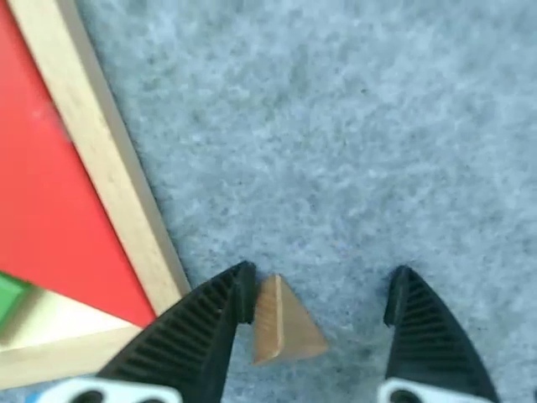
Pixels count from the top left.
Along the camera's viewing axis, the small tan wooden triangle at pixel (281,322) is 10.4cm out.
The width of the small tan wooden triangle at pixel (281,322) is 1.9cm.
